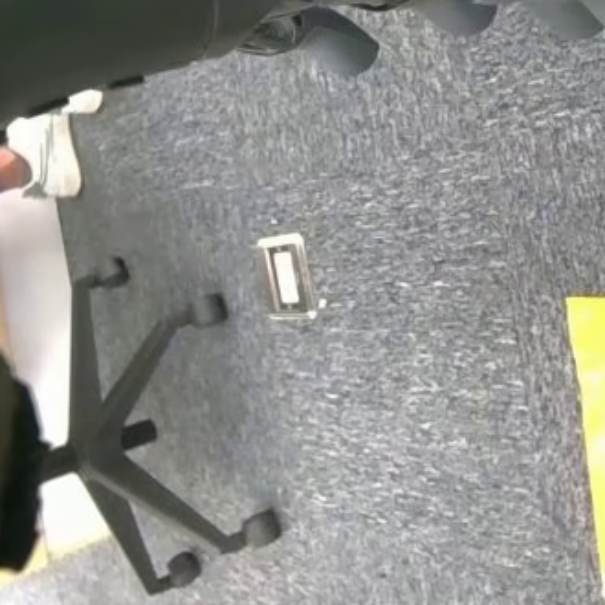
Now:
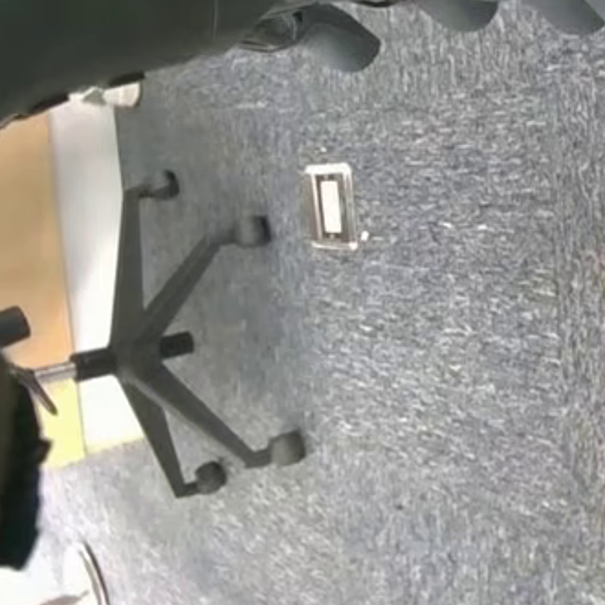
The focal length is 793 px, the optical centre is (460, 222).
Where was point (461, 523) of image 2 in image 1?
[446, 584]
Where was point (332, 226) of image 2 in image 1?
[289, 297]
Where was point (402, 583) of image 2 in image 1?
out of view
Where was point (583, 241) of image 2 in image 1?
[538, 286]
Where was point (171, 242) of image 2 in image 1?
[125, 330]
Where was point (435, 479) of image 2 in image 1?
[416, 541]
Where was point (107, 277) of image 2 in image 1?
[61, 372]
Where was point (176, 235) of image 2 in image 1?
[130, 322]
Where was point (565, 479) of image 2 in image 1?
[545, 525]
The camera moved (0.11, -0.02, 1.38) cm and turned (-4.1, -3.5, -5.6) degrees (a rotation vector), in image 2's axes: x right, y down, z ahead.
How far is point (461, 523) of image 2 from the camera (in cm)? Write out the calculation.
Match in image 1: (446, 584)
Lens distortion: small
Corrected for the turn = (446, 584) rotated by (4.1, 3.5, 5.6) degrees = (463, 517)
Shift in y = 517 - 523 = -6 px, too small to triangulate
Depth by eye ≈ 83.1 cm
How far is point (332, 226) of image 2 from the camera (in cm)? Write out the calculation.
Match in image 1: (289, 297)
Lens distortion: small
Corrected for the turn = (289, 297) rotated by (4.1, 3.5, 5.6) degrees = (336, 225)
Shift in x = 336 - 332 = 4 px, too small to triangulate
Depth by eye ≈ 92.2 cm
